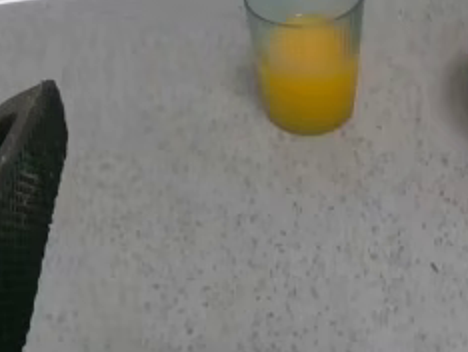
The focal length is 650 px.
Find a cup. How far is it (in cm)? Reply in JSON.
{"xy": [305, 47], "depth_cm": 43.6}
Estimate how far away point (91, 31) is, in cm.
63.6
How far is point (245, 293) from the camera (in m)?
0.41
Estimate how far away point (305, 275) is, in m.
0.41
